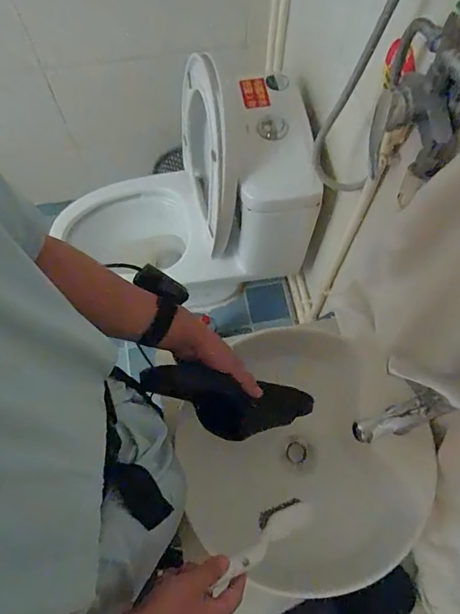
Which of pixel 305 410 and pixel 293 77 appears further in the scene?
pixel 293 77

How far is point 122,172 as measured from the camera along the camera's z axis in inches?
59.97

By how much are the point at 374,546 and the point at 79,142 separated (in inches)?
57.47

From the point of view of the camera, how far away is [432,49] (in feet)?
1.661

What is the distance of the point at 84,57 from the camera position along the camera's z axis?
1303mm

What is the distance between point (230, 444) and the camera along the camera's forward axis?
754 millimetres

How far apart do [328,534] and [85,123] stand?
4.596 ft

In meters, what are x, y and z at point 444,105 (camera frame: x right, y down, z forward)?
(0.269, -0.251, 0.547)

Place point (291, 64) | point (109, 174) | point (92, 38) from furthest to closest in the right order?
point (109, 174), point (92, 38), point (291, 64)

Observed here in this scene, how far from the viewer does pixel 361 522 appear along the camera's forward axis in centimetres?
64.2

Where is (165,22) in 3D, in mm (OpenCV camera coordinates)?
(-165, -725, 1141)

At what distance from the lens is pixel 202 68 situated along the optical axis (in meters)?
0.845

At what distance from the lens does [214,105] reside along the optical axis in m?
0.841

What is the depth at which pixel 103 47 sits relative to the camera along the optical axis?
1.263m

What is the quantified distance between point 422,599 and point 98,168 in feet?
4.948

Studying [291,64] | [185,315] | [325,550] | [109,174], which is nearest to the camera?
[185,315]

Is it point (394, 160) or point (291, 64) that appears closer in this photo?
point (394, 160)

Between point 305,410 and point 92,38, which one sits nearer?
point 305,410

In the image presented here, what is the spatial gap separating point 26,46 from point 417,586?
164.6cm

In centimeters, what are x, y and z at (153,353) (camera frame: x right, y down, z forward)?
(-9.8, 6.0, 54.6)

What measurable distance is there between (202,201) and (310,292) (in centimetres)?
41.2

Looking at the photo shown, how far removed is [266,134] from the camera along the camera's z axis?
3.189 ft

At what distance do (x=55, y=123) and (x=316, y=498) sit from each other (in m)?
1.402
